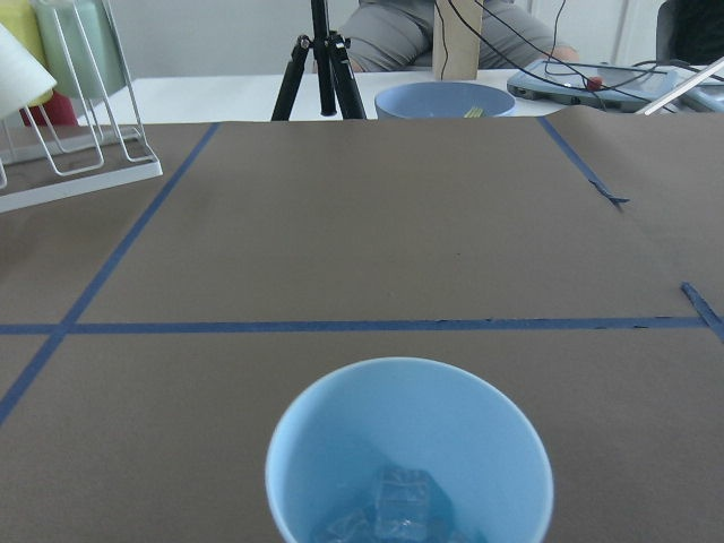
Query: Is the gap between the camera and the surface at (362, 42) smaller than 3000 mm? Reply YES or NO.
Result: YES.
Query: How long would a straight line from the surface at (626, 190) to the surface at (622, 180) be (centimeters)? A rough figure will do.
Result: 2 cm.
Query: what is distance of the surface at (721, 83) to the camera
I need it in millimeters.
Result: 1021 mm.
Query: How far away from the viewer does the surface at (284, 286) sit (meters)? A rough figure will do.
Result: 0.36 m.
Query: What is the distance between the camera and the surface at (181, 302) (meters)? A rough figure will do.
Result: 0.35 m.
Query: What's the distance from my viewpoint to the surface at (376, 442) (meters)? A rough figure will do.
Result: 0.19 m.
